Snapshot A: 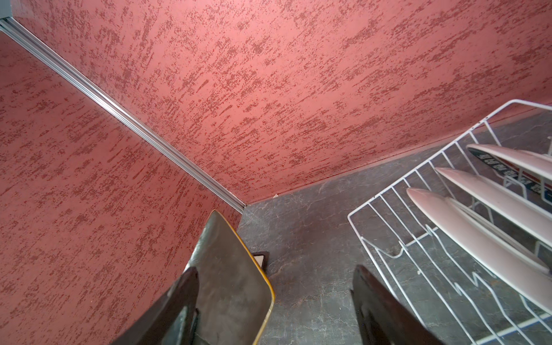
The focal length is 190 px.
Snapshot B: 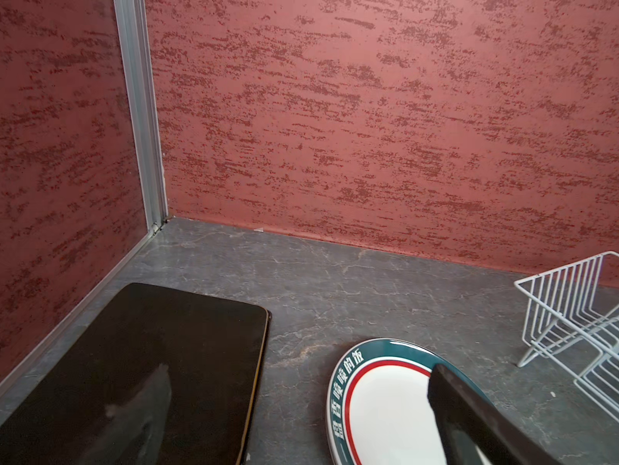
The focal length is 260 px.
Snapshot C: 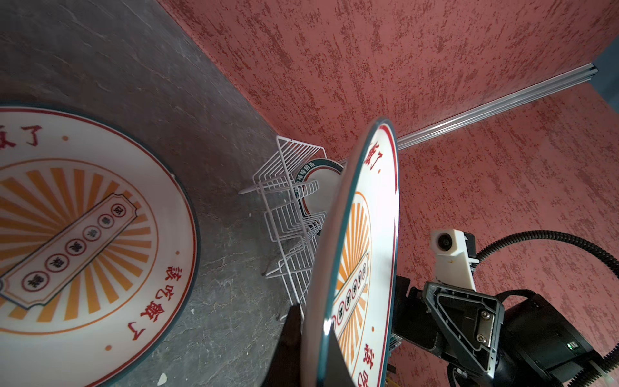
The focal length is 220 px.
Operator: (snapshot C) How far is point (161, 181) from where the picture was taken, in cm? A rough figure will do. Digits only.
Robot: 24
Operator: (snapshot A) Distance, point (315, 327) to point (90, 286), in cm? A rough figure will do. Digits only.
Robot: 61
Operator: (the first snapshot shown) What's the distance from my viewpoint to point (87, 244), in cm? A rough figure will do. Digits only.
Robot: 55
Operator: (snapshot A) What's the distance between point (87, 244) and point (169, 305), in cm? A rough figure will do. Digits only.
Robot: 71
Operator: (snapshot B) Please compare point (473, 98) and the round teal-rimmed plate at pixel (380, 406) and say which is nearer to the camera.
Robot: round teal-rimmed plate at pixel (380, 406)
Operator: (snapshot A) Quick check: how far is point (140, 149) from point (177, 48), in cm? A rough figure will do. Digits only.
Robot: 42
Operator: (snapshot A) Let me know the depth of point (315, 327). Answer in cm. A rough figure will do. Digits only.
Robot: 42
